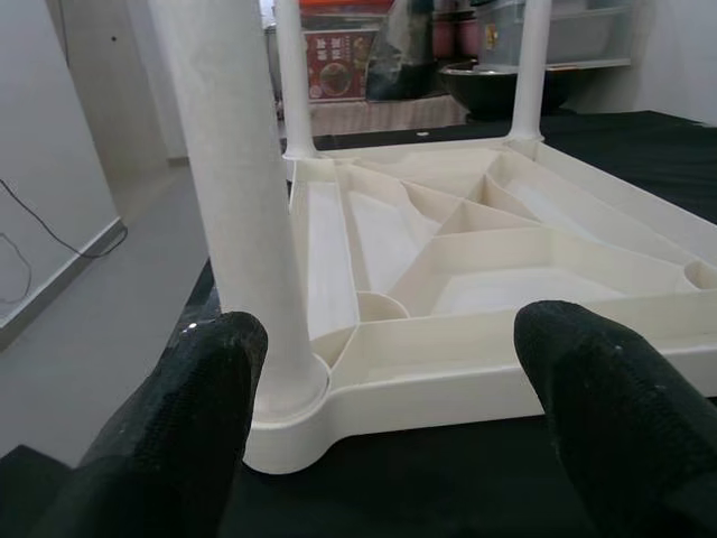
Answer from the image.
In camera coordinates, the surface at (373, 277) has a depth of 35.1 cm.
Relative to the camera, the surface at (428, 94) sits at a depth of 129.2 cm.
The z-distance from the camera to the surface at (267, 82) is 13.8 cm.
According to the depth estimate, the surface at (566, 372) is 8.1 cm from the camera.
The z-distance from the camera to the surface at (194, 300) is 36.0 cm.
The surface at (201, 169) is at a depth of 14.1 cm.
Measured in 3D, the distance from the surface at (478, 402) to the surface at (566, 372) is 14.3 cm.
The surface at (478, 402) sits 21.6 cm from the camera.
